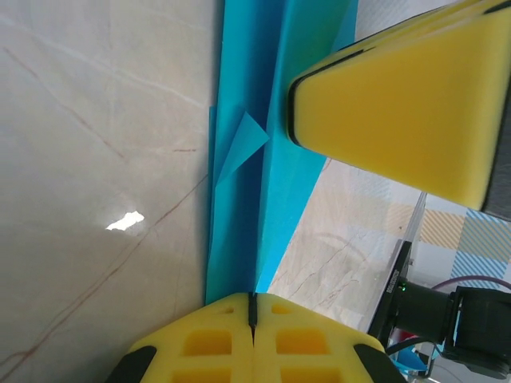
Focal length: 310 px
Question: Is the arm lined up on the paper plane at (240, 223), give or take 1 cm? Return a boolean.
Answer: false

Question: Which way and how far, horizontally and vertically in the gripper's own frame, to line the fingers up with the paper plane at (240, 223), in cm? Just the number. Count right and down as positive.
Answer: (-0.4, -2.7)

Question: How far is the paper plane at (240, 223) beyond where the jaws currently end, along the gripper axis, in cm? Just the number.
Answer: 0.5

